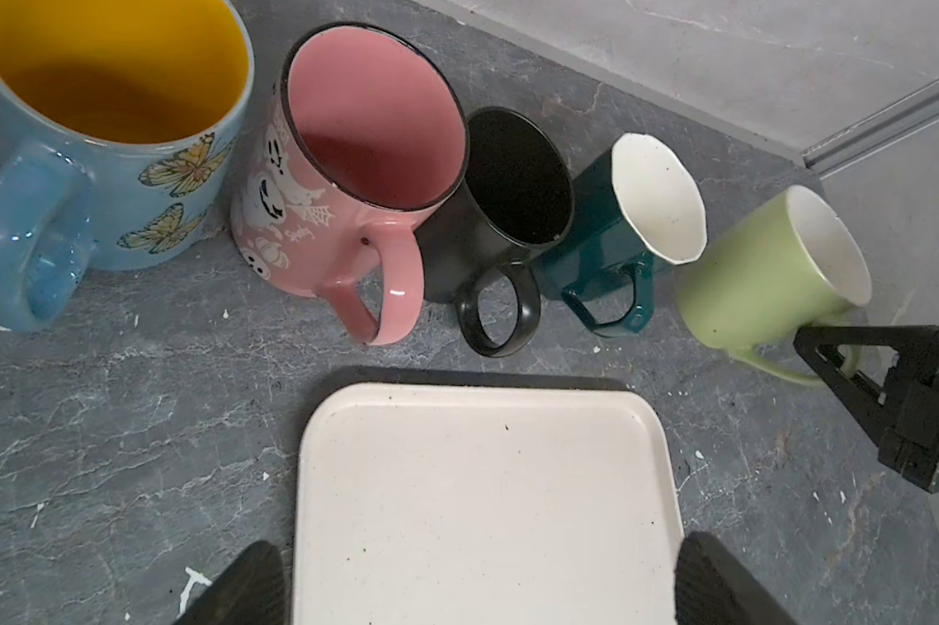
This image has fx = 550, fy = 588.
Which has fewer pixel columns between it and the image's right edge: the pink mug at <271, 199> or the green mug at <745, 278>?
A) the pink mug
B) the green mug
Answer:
B
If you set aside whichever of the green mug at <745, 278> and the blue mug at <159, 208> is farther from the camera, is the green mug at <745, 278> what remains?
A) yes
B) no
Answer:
B
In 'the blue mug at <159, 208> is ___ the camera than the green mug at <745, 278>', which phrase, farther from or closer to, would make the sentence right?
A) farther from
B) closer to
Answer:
B
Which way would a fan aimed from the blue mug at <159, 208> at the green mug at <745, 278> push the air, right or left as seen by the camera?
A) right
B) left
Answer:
A
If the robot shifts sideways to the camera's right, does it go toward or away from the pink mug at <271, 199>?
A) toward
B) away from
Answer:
B
